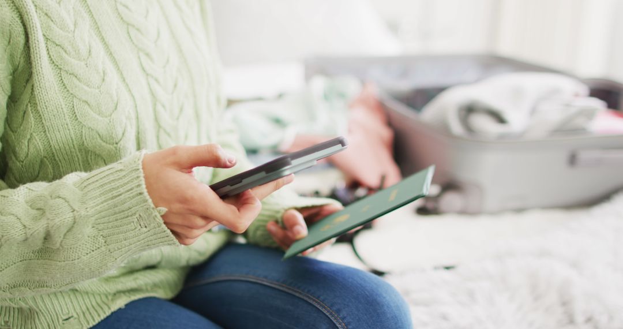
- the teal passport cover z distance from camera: 605 mm
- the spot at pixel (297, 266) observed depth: 655 mm
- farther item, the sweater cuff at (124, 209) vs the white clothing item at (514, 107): The white clothing item
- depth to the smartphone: 516 mm
